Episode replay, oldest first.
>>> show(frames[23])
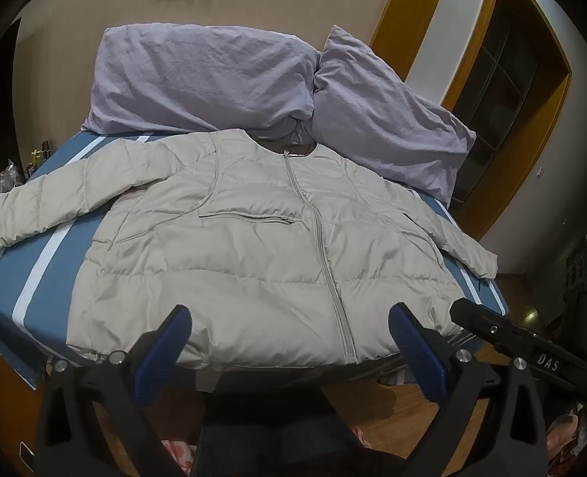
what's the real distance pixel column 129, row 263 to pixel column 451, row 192 101.2 centimeters
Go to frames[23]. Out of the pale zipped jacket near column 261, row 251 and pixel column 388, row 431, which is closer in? The pale zipped jacket near column 261, row 251
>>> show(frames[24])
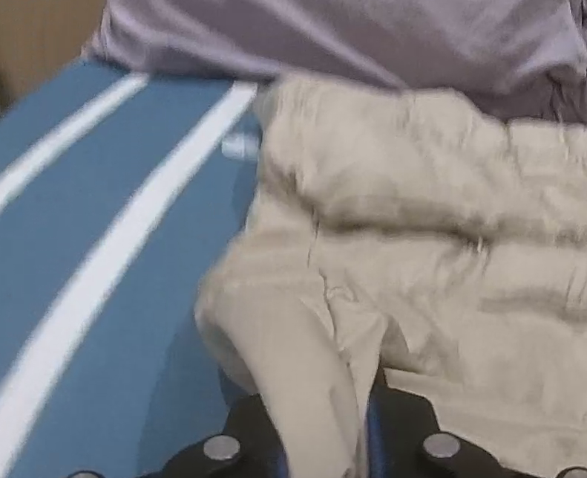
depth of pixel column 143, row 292 29.0 centimeters
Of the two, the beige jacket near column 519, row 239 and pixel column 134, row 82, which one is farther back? Pixel column 134, row 82
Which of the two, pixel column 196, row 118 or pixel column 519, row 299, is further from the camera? Pixel column 196, row 118
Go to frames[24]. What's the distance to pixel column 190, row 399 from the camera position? 24.3 centimeters
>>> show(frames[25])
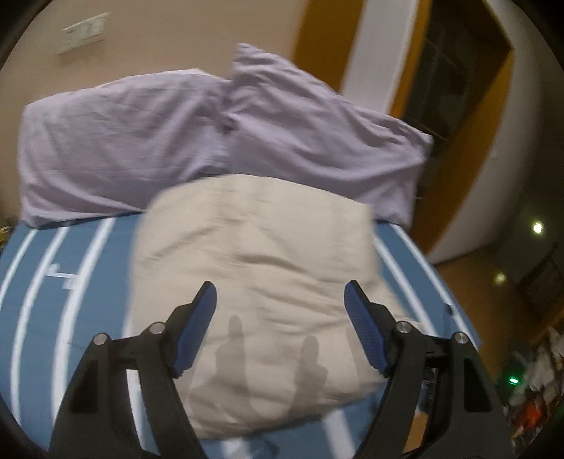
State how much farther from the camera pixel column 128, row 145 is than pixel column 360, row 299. 23.6 centimeters
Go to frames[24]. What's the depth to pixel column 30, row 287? 28.2 centimeters
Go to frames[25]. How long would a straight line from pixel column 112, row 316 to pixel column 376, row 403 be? 41.4 centimeters
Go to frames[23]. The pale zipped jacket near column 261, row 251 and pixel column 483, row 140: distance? 166.9 centimeters
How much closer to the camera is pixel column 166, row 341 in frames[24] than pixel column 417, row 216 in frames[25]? 120.3 centimeters
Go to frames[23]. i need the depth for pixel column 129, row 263 20.6 centimeters
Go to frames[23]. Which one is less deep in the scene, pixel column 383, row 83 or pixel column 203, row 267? Pixel column 203, row 267
